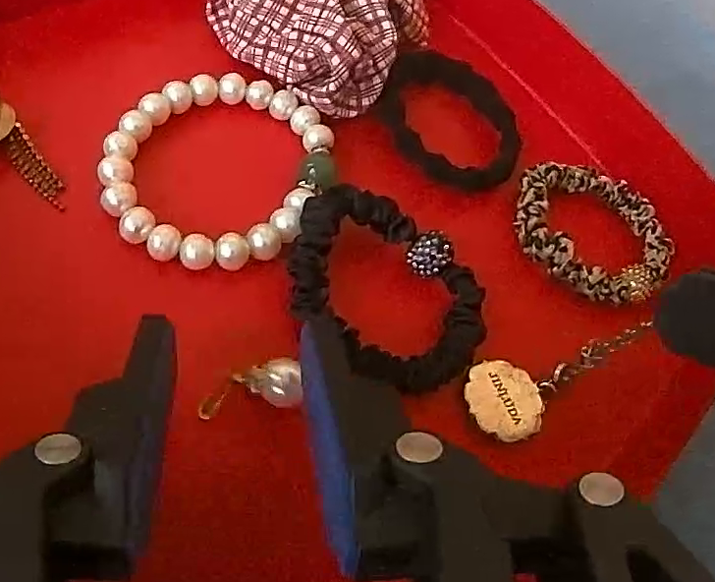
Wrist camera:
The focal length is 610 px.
**Need the farther of the leopard scrunchie at x=589, y=231 and the black beaded scrunchie at x=381, y=292 from the camera.**
The leopard scrunchie.

**Need the farther of the pearl drop earring at x=270, y=384 and the checked scrunchie at x=308, y=6 from the camera.**
The checked scrunchie.

**Need the farther of point x=569, y=278 and point x=171, y=517 from the camera.**
Point x=569, y=278.

**Need the farther of point x=525, y=432 and point x=299, y=575 from the camera.**
Point x=525, y=432.

**How far is it from the black beaded scrunchie at x=381, y=292 over to the pearl drop earring at x=270, y=384?**
4.3 cm.

**depth of point x=207, y=517**
12.8 cm.

